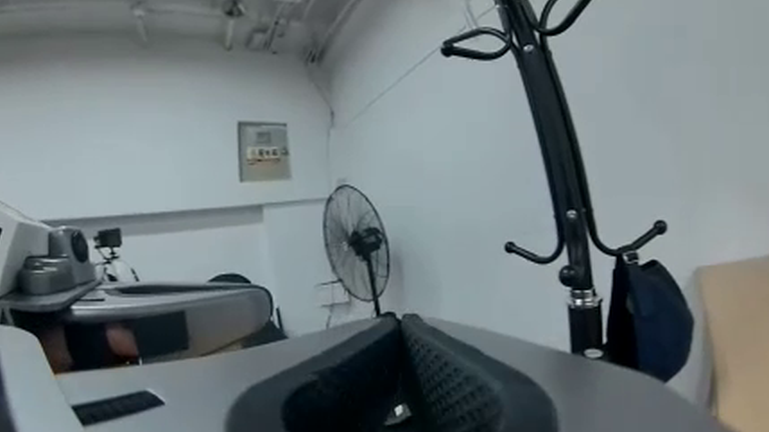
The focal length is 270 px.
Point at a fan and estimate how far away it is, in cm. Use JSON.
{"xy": [352, 228], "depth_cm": 198.4}
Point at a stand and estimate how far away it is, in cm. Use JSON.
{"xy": [524, 34], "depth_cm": 38.9}
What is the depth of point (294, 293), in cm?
231.7
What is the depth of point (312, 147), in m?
2.701
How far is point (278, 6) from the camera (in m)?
2.156
